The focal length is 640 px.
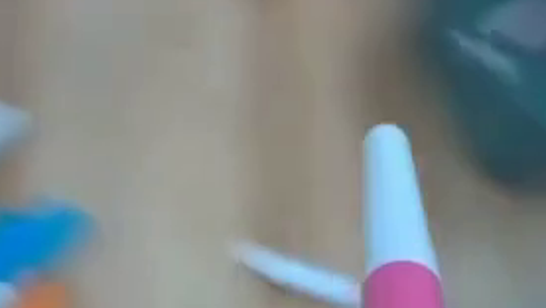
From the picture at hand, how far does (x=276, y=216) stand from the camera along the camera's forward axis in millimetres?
269

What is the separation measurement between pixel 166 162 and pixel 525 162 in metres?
0.15

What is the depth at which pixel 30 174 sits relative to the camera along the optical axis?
268mm

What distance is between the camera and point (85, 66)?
28.9 centimetres

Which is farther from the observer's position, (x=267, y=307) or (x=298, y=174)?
(x=298, y=174)

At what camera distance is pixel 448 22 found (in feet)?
0.88

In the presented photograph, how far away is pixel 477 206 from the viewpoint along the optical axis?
277 millimetres

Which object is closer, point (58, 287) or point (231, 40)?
point (58, 287)

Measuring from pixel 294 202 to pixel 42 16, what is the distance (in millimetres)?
137

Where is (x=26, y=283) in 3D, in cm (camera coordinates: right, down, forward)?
(-9.3, 5.0, 24.8)

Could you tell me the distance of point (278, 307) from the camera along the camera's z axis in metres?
0.25

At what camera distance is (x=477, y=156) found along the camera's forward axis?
279mm

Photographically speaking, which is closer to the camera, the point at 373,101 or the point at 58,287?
the point at 58,287

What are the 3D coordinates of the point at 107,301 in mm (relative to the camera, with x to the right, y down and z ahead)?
(-64, 57, 249)

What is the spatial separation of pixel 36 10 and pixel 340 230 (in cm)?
16.3

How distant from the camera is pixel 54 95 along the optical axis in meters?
0.28

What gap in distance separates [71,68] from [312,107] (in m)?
0.10

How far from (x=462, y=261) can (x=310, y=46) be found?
0.12 metres

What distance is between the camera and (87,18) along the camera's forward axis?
11.74 inches

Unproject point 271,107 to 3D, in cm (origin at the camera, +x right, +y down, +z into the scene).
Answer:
(0.0, -2.0, 28.8)

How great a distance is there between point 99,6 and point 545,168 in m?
0.20
